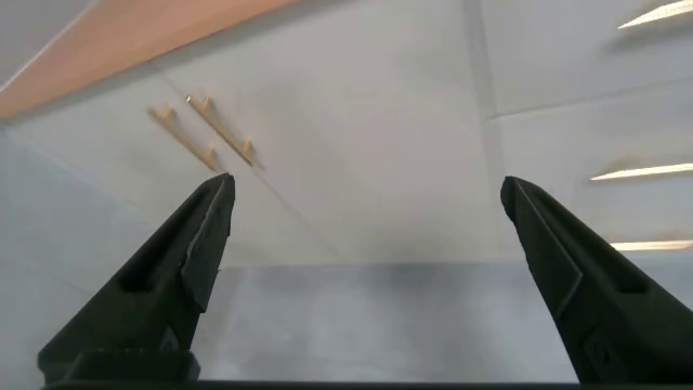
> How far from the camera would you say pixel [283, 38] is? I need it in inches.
15.5 inches from the camera.
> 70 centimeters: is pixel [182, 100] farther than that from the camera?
no
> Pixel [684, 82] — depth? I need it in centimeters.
Estimated at 35.9 centimeters.
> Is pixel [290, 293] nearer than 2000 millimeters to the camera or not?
yes
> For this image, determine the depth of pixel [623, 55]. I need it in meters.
Close to 0.347 meters.
